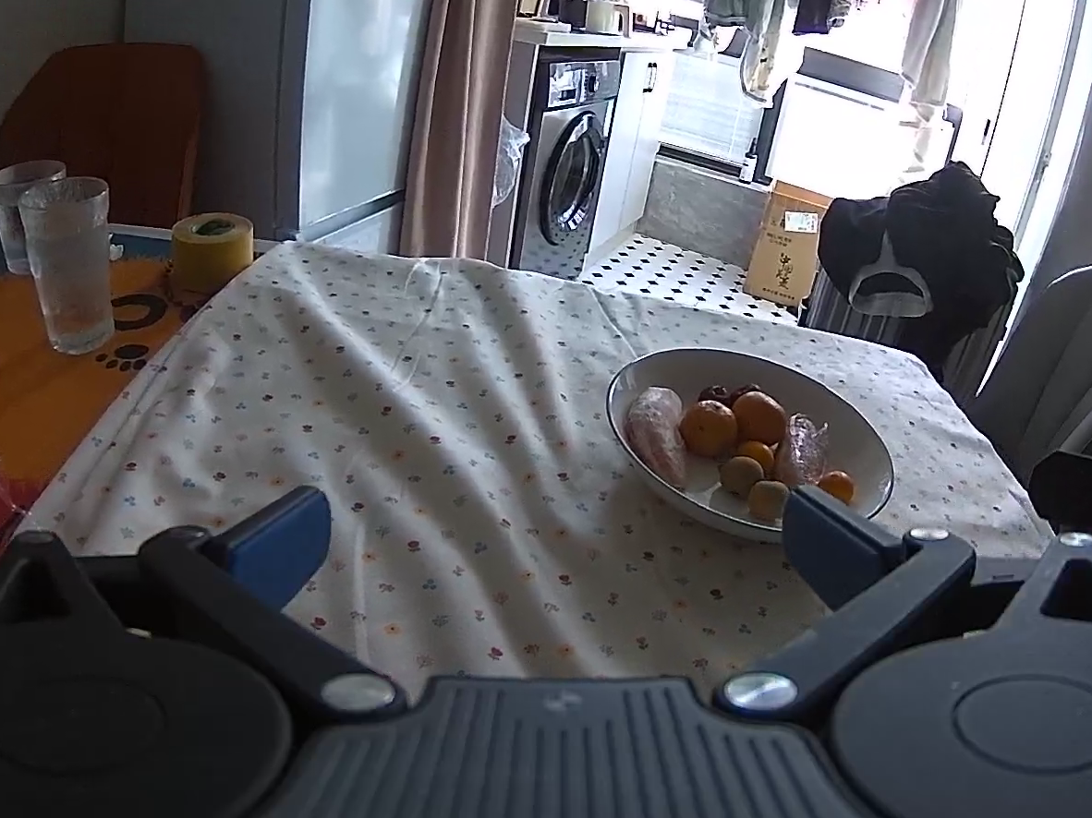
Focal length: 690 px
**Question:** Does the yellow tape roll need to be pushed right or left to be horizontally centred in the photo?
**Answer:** right

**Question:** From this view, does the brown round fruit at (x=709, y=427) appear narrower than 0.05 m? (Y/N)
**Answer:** Y

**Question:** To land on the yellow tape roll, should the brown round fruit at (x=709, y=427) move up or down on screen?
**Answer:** up

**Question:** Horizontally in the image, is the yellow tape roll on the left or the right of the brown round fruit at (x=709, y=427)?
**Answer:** left

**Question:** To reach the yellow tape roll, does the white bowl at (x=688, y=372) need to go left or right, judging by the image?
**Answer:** left

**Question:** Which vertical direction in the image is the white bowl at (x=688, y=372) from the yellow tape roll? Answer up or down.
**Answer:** down

